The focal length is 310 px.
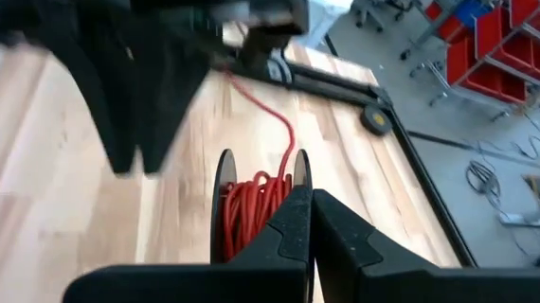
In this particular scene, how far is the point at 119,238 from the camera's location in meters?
0.328

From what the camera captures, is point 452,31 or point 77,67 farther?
point 452,31

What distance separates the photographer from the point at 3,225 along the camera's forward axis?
293mm

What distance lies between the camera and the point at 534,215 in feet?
7.549

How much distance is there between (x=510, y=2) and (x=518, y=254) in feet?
6.502

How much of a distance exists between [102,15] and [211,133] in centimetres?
31.7

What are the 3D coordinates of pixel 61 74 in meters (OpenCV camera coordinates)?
(-0.278, -0.103, 0.415)

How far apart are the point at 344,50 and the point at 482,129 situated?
1.713 metres

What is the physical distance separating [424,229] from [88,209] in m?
0.531

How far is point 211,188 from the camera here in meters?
0.411

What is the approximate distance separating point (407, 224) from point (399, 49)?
3.335m

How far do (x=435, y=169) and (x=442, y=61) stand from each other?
4.810 feet

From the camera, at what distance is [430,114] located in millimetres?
2724

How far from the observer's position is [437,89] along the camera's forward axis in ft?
10.069

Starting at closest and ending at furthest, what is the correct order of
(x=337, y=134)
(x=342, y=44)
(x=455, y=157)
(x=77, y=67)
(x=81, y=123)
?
(x=77, y=67), (x=81, y=123), (x=337, y=134), (x=455, y=157), (x=342, y=44)

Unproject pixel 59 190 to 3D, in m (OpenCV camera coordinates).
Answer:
(-0.222, 0.041, 0.330)

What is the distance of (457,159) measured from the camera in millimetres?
2439

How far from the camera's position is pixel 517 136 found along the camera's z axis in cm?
338.3

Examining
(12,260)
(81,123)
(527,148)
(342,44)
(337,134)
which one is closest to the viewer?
(12,260)

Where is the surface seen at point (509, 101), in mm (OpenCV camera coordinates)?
(2471, -514, 3033)

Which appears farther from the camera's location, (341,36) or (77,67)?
(341,36)

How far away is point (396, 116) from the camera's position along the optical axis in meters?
0.723

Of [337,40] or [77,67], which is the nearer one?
[77,67]
